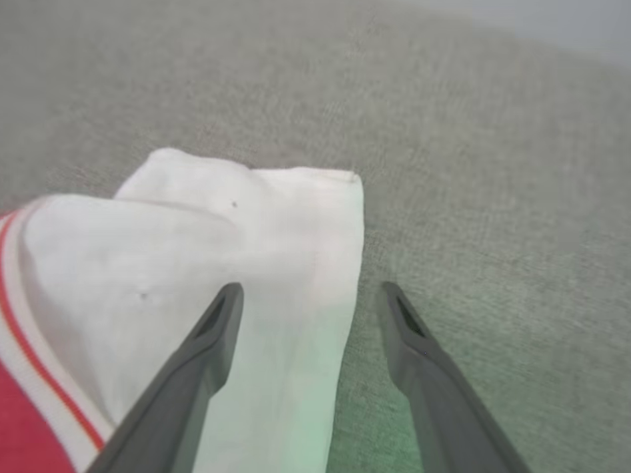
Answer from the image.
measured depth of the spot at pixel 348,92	16 centimeters
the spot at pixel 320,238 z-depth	13 centimeters
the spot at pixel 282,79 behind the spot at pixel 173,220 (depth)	4 centimeters
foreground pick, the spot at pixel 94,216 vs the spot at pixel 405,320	the spot at pixel 405,320
